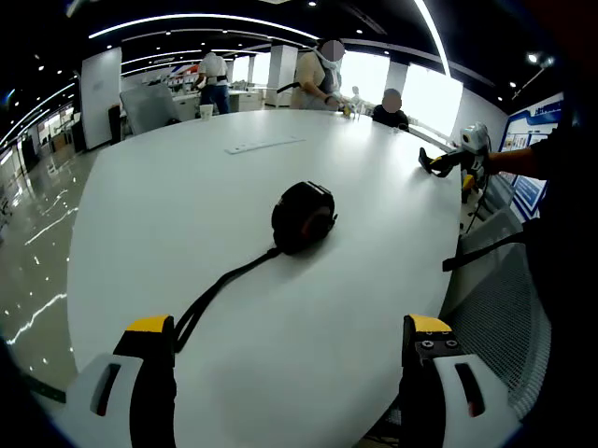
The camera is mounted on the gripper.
> Is the point at (271, 248) nearer to the camera than the tape measure seen at (304, 217), or the other way round?
A. the point at (271, 248) B. the tape measure seen at (304, 217)
B.
> Is the point at (284, 386) more than 0.071 meters from where the picture was taken?
A. Yes B. No
A.
> Give me the depth of the point at (368, 132).
A. 1.08 meters B. 2.23 meters C. 4.61 meters D. 9.53 meters
A.
> Estimate depth: the point at (380, 206).
A. 0.87 meters B. 1.27 meters C. 0.59 meters D. 0.41 meters
D.
